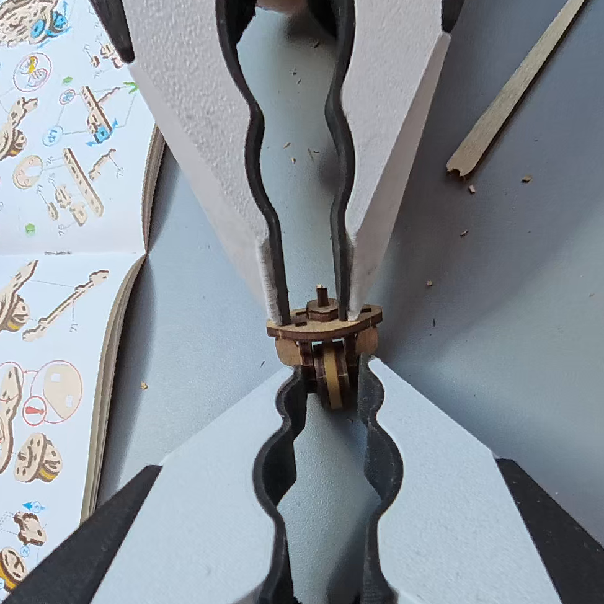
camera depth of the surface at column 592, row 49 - 172 mm
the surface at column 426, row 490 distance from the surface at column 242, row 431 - 40 mm
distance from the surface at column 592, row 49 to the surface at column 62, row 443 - 215 mm
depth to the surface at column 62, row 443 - 172 mm
